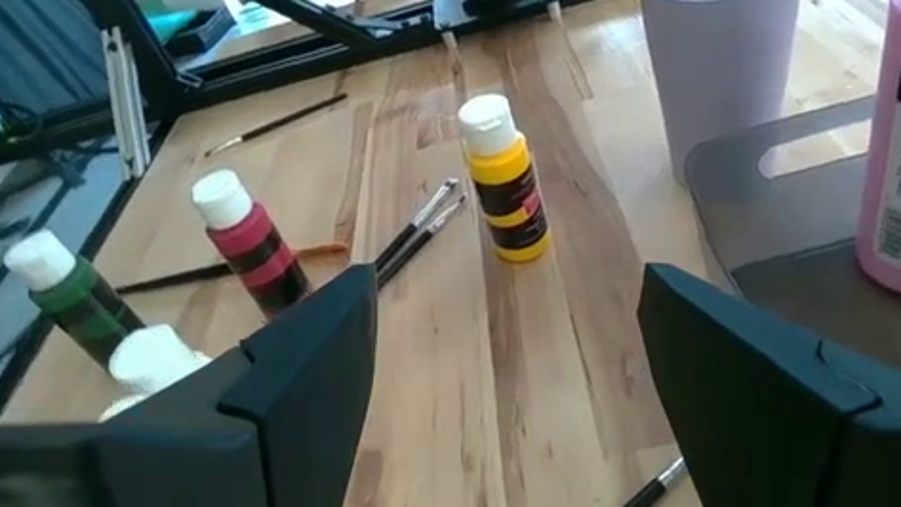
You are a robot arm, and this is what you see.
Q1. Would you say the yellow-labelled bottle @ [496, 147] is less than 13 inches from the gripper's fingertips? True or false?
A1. true

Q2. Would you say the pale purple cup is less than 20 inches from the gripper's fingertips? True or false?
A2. true

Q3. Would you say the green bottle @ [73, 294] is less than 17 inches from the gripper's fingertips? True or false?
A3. true

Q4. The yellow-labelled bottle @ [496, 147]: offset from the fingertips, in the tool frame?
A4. 0.3 inches right, 1.6 inches down and 8.0 inches forward

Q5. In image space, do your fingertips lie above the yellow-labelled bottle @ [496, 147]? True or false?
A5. false

